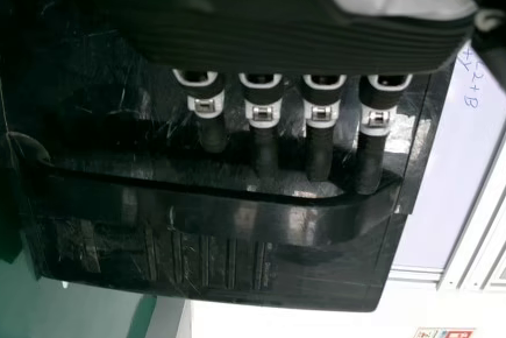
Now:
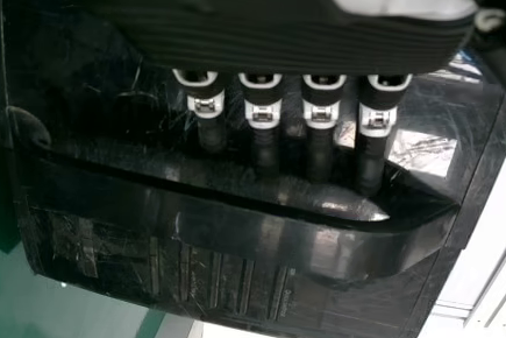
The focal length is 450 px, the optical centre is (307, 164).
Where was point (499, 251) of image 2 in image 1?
[461, 215]
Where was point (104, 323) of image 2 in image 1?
[98, 322]
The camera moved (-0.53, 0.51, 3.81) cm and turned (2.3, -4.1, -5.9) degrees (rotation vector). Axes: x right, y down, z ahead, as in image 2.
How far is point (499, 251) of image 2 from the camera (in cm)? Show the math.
Match in image 1: (461, 215)
Lens distortion: too large to triangulate
Depth ≈ 70.2 cm
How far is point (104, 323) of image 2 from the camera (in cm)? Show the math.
Match in image 1: (98, 322)
Lens distortion: too large to triangulate
Depth ≈ 44.1 cm
